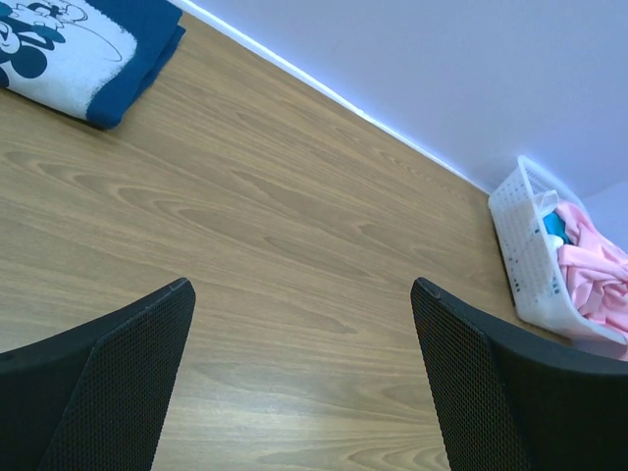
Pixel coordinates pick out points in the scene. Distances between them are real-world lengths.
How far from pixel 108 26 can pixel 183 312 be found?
1.277 feet

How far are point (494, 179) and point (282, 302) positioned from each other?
2.027 feet

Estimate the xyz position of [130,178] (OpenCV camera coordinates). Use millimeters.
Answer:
(-177, -59, 363)

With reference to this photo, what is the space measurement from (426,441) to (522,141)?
578 millimetres

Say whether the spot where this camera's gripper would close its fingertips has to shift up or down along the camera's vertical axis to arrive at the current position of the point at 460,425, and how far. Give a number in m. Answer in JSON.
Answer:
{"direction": "down", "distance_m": 0.030}

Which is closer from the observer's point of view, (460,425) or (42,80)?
(460,425)

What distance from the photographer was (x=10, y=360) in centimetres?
7.4

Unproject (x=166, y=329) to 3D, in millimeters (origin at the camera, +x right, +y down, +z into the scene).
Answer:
(-48, 29, 123)

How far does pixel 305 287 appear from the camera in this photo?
0.43m

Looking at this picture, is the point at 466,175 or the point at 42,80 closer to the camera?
the point at 42,80

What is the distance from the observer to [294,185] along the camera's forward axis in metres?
0.49

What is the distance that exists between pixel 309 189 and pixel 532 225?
42.2 centimetres

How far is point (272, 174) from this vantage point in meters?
0.48

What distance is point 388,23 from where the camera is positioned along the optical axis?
0.55 meters

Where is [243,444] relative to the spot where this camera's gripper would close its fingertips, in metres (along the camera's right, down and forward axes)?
(-0.055, 0.152, 0.170)

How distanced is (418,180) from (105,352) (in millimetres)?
650

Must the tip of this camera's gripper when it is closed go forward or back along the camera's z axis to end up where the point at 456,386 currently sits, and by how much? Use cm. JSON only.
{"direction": "back", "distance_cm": 4.6}

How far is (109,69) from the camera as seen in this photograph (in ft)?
1.18

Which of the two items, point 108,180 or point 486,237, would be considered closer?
point 108,180

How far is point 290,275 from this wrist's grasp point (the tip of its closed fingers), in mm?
277

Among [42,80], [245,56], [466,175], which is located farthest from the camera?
[466,175]

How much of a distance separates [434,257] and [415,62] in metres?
0.31

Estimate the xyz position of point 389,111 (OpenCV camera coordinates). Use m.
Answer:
(0.128, -0.229, 0.680)

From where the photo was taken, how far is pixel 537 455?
0.07 m

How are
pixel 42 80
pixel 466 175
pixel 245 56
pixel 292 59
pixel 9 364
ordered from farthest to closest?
pixel 466 175
pixel 292 59
pixel 245 56
pixel 42 80
pixel 9 364

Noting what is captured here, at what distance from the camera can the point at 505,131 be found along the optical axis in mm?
710

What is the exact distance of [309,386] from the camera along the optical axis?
0.38m
